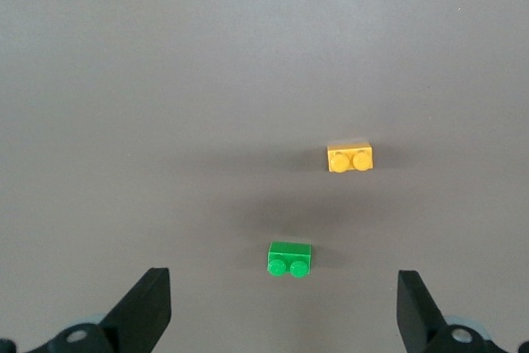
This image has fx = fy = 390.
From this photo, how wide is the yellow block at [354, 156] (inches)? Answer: 1.4 inches
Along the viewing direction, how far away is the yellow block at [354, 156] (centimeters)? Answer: 53.9 centimeters
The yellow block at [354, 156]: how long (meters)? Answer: 0.061 meters
